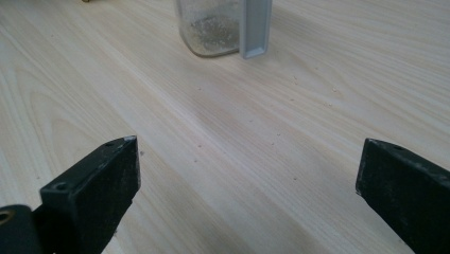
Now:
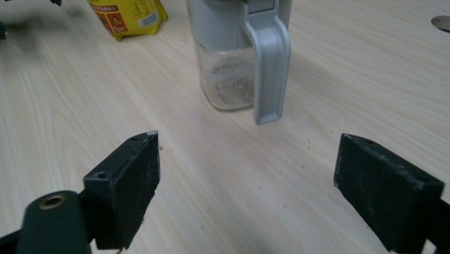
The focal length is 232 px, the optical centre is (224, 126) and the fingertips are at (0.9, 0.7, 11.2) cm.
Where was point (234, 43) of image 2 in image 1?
out of view
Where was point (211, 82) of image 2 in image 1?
[192, 29]
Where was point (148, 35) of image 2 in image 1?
out of view
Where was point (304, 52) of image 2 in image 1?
[281, 4]
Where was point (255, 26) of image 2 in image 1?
out of view
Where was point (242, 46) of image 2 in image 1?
out of view
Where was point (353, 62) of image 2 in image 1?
[331, 11]
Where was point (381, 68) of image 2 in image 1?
[357, 14]
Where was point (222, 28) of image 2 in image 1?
out of view
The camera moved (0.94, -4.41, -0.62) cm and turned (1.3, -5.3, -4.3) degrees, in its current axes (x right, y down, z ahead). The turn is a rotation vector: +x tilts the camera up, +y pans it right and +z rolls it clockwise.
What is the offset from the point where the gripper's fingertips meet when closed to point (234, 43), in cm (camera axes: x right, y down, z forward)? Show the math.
Same point in image 1: out of view, so can't triangulate
Depth ≈ 16.0 cm
Right of the camera = (x - centre x) * depth / focal length = (234 - 224) * 16.0 / 232 = 0.7 cm
Down from the camera = (y - centre y) * depth / focal length = (43 - 126) * 16.0 / 232 = -5.7 cm
From the fingertips = (right, down, depth) - fingertips = (0.7, -5.7, 16.0) - (0.9, 0.7, 11.2) = (-0.2, -6.4, 4.8) cm
Between the fingers? no
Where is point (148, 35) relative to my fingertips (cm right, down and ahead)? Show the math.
Same point in image 1: out of view, so can't triangulate
Depth ≈ 31.0 cm
Right of the camera ≈ -10.3 cm
Down from the camera ≈ -12.4 cm
From the fingertips = (right, down, depth) - fingertips = (-10.3, -12.4, 31.0) - (0.9, 0.7, 11.2) = (-11.2, -13.1, 19.8) cm
Between the fingers? no
